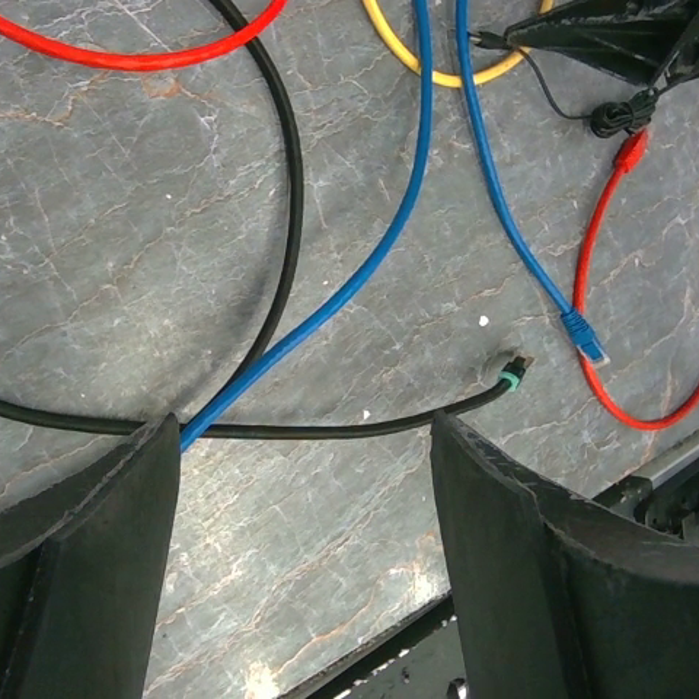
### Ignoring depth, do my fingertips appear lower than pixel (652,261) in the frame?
Yes.

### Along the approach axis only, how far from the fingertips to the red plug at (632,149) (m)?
Approximately 0.297 m.

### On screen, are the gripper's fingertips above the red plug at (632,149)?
No.

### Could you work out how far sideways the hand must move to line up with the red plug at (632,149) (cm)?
22.0 cm to the right.

